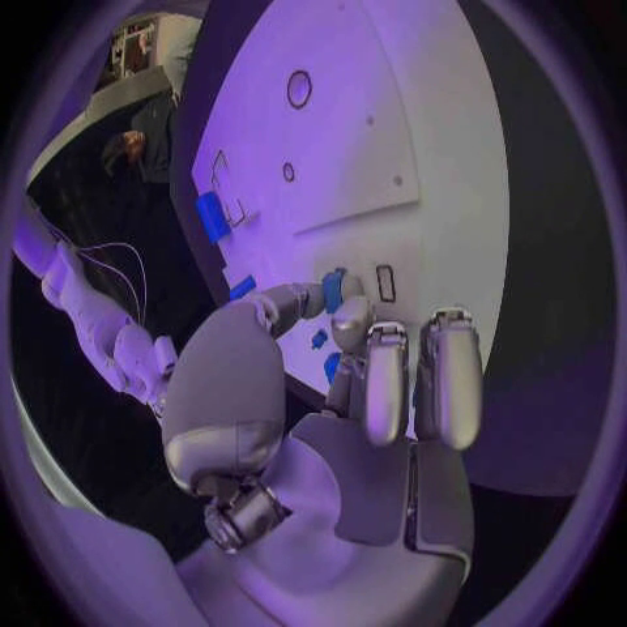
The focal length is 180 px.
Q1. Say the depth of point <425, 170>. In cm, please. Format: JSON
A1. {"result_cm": 7.4}

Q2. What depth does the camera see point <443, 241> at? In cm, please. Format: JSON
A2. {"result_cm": 8.6}

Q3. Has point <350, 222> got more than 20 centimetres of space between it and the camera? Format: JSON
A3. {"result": false}

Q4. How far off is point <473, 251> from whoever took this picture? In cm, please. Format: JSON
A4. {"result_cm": 7.6}

